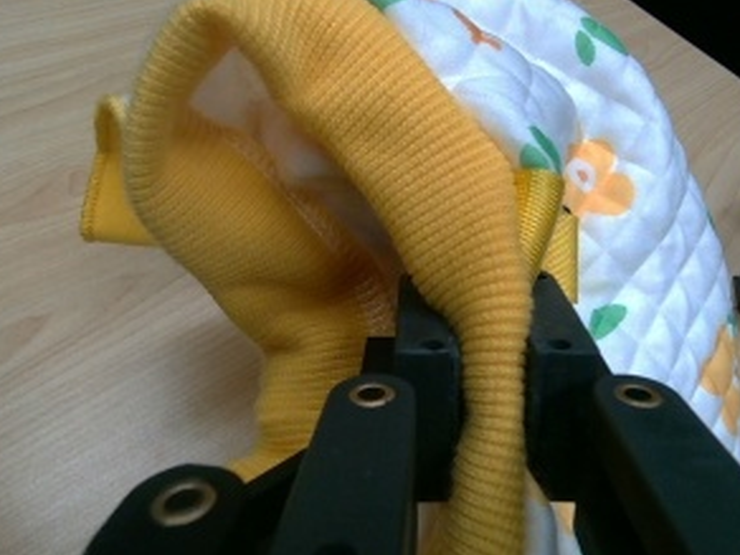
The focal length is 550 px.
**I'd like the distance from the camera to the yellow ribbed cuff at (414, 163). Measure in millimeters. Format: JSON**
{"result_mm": 83}

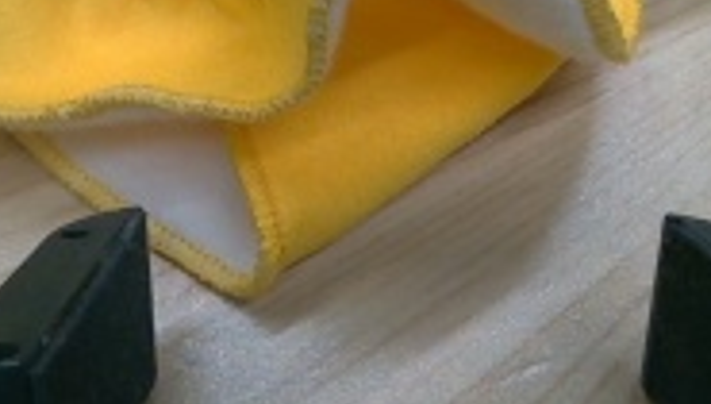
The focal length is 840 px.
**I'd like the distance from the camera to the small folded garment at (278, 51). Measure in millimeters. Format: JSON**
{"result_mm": 96}

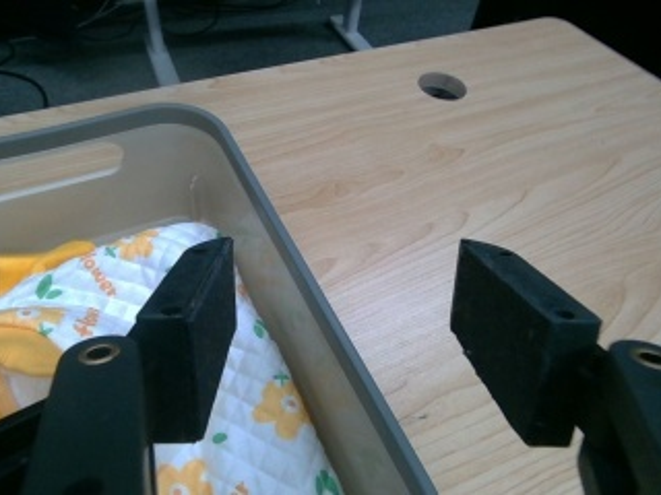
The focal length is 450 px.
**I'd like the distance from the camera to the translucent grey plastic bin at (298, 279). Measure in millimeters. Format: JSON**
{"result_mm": 195}

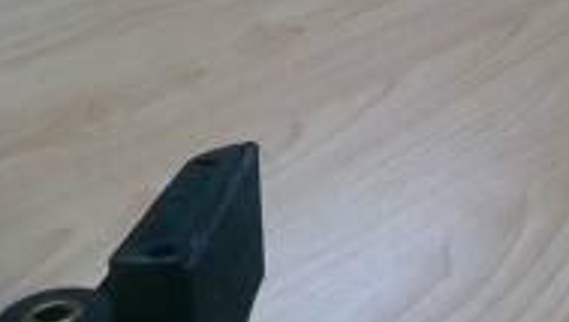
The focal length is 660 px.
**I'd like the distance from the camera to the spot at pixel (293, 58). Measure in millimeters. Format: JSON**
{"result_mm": 364}

